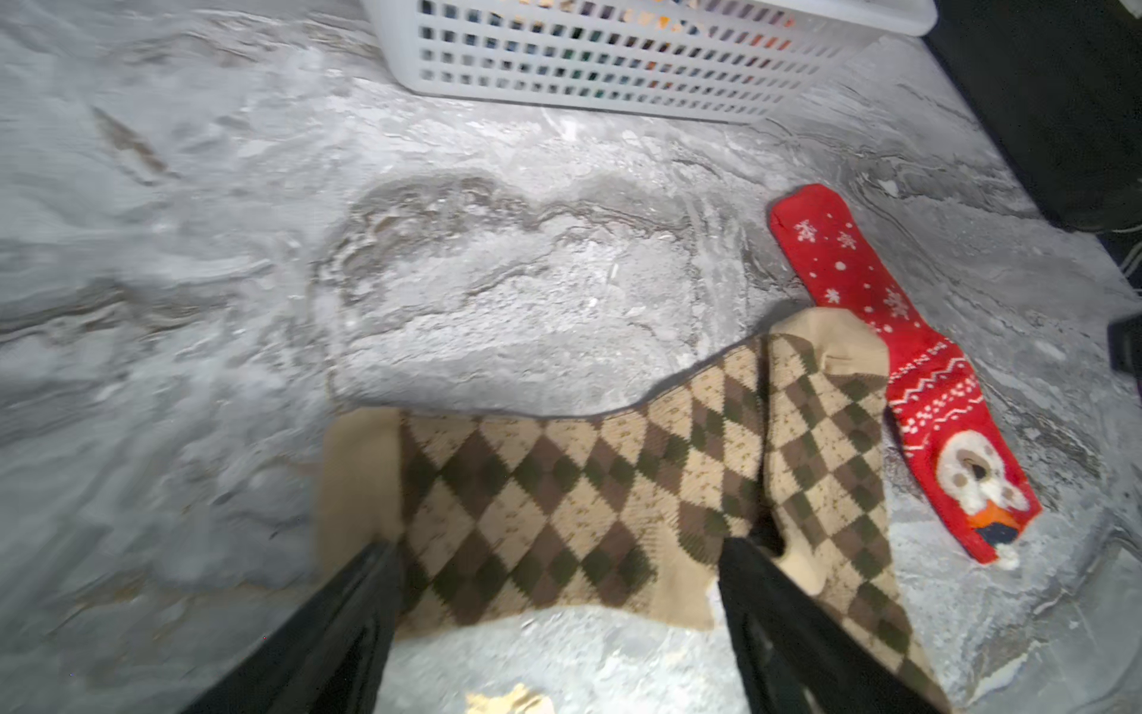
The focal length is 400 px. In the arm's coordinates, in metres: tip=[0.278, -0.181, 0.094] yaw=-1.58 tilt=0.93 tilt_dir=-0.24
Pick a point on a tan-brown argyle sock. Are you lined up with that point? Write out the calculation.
Tan-brown argyle sock: pixel (553, 511)
Going straight down, the gripper lands at: (505, 552)
Gap right in the picture ≈ 0.021 m
Gap up in the picture ≈ 0.015 m
Picture right, in the arm's axes = (cos(yaw), sin(yaw)) = (cos(-1.58), sin(-1.58)) = (-0.009, -1.000)
Picture up, in the arm's axes = (-sin(yaw), cos(yaw)) = (1.000, -0.009)
Move = gap right · picture right + gap up · picture up = 0.021 · (-0.009, -1.000) + 0.015 · (1.000, -0.009) = (0.015, -0.021) m
New position = tip + move = (0.278, -0.181) + (0.015, -0.021) = (0.293, -0.202) m
Distance to move = √(0.015² + (-0.021)²) = 0.026 m
Lined up (within 0.02 m)? 0.026 ≥ 0.02, so no
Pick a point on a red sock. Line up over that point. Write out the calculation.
Red sock: pixel (965, 467)
Going straight down, the gripper lands at: (505, 552)
Gap right in the picture ≈ 0.280 m
Gap up in the picture ≈ 0.041 m
Picture right, in the arm's axes = (cos(yaw), sin(yaw)) = (cos(-1.58), sin(-1.58)) = (-0.009, -1.000)
Picture up, in the arm's axes = (-sin(yaw), cos(yaw)) = (1.000, -0.009)
Move = gap right · picture right + gap up · picture up = 0.280 · (-0.009, -1.000) + 0.041 · (1.000, -0.009) = (0.038, -0.280) m
New position = tip + move = (0.278, -0.181) + (0.038, -0.280) = (0.316, -0.461) m
Distance to move = √(0.038² + (-0.280)²) = 0.283 m
Already lined up (within 0.02 m)? 0.283 ≥ 0.02, so no
